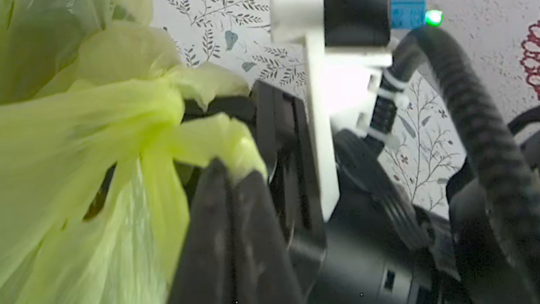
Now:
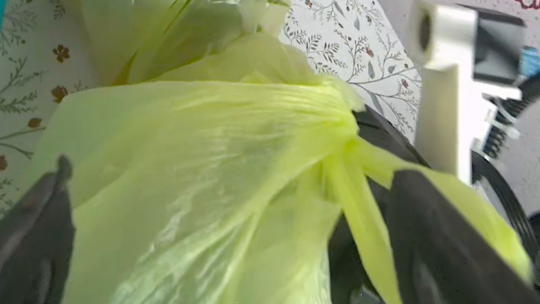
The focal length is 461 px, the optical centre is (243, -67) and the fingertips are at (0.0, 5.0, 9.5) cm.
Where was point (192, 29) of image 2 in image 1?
[27, 47]
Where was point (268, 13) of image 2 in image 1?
out of view
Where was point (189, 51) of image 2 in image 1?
[33, 72]
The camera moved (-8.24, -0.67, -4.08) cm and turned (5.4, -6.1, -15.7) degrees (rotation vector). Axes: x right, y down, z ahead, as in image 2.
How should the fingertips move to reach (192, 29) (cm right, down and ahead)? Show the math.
Same point in image 1: (27, 47)
Lens distortion: small
With the camera's turn undone = (27, 47) rotated by (-5.4, 6.1, 15.7) degrees = (52, 32)
Disparity in x = 52 - 192 = -140 px
Pixels from centre = 52 - 243 = -191 px
Depth = (focal length × move right - pixels from centre × move ahead) / disparity = (461 × (-8.24) - (-191) × (-4.08)) / (-140) = (-3798.64 - 779.28) / (-140) = -4577.92 / (-140) = 32.7 cm
Right of the camera ≈ -3.6 cm
Down from the camera ≈ 6.3 cm
Offset = (right, down, depth) - fingertips = (-3.6, 6.3, 32.7) - (0.0, 5.0, 9.5) = (-3.6, 1.3, 23.2) cm
If I closed now, would that point be between the fingertips? no
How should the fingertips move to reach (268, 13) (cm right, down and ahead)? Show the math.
Same point in image 1: out of view, so can't triangulate
Depth by eye ≈ 34.7 cm
Right of the camera ≈ 1.9 cm
Down from the camera ≈ 5.6 cm
Offset = (right, down, depth) - fingertips = (1.9, 5.6, 34.7) - (0.0, 5.0, 9.5) = (1.9, 0.6, 25.2) cm
If I closed now, would that point be between the fingertips? no
